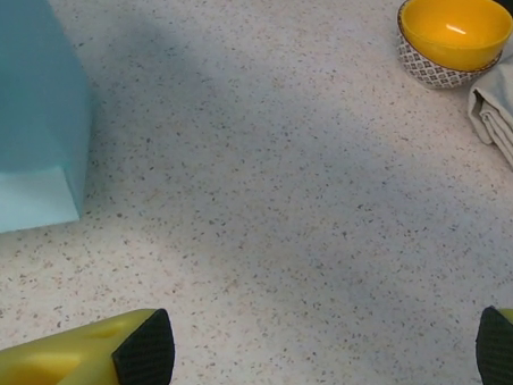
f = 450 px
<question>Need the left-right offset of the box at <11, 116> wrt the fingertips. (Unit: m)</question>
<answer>Approximately 0.166 m left.</answer>
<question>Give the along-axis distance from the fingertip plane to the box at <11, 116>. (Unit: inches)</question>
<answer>I'd say 6.0 in.</answer>
